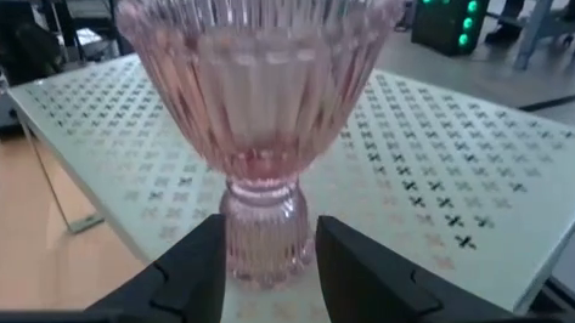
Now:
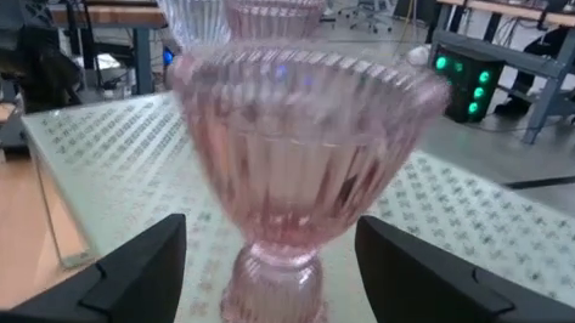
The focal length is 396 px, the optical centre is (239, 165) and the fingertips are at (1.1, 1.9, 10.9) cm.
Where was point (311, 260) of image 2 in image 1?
[293, 189]
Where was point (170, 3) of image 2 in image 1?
out of view
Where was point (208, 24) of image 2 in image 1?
out of view
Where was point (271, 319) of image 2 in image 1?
[259, 255]
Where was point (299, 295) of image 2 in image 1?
[284, 227]
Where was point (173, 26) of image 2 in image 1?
out of view
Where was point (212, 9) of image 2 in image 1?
out of view
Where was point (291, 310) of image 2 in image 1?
[277, 243]
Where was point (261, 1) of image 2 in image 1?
out of view
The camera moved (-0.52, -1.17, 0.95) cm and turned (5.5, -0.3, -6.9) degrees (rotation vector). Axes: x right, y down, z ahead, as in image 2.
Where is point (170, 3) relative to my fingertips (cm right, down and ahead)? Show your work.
Match in image 1: out of view, so can't triangulate
Depth by eye ≈ 28.7 cm
Right of the camera ≈ -5.0 cm
Down from the camera ≈ -11.9 cm
Offset = (right, down, depth) − fingertips = (-5.0, -11.9, 28.7) − (1.1, 1.9, 10.9) = (-6.1, -13.8, 17.8) cm
Between the fingers? no
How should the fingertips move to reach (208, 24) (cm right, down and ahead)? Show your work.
Match in image 1: out of view, so can't triangulate
Depth by eye ≈ 29.1 cm
Right of the camera = (x − centre x) × depth / focal length = (208 − 239) × 29.1 / 396 = -2.3 cm
Down from the camera = (y − centre y) × depth / focal length = (24 − 165) × 29.1 / 396 = -10.4 cm
Offset = (right, down, depth) − fingertips = (-2.3, -10.4, 29.1) − (1.1, 1.9, 10.9) = (-3.4, -12.3, 18.2) cm
Between the fingers? no
